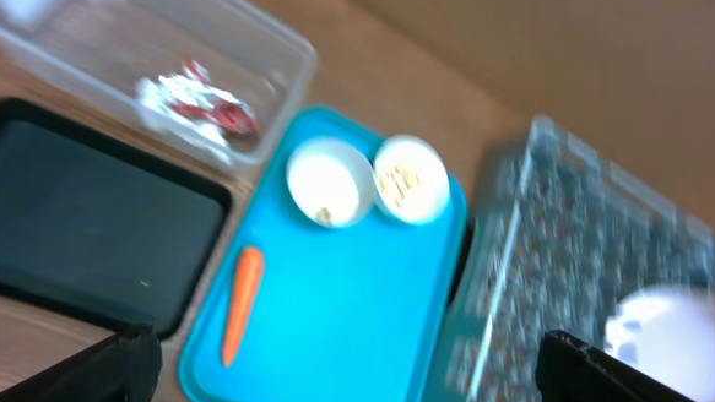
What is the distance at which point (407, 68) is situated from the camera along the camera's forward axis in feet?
2.245

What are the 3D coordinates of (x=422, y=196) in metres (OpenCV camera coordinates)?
(0.098, -0.006, 0.605)

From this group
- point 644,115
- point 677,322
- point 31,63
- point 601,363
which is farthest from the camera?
point 644,115

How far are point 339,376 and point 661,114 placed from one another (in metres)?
0.674

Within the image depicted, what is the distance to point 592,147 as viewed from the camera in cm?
79.4

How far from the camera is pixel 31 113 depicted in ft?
1.437

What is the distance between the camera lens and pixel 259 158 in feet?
1.430

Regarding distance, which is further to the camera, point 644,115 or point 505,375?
point 644,115

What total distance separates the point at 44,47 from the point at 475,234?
619mm

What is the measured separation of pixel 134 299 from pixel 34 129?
0.738ft

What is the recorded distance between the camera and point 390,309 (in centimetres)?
55.2

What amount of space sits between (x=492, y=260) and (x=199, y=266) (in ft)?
1.249

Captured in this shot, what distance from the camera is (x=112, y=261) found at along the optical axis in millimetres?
438

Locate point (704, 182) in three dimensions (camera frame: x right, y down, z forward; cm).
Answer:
(66.8, -3.7, 77.3)

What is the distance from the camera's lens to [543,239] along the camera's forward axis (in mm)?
679

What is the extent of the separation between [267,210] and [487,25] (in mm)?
454

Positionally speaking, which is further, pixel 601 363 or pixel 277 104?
pixel 277 104

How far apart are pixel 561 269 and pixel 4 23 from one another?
0.828 metres

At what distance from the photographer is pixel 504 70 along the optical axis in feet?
2.310

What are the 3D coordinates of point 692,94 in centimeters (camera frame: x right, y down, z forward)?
(52.3, -16.6, 62.7)

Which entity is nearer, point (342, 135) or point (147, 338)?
point (147, 338)

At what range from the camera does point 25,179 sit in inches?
16.77

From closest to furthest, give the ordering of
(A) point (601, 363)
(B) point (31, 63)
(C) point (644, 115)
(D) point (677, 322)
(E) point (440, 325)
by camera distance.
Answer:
1. (A) point (601, 363)
2. (B) point (31, 63)
3. (E) point (440, 325)
4. (D) point (677, 322)
5. (C) point (644, 115)
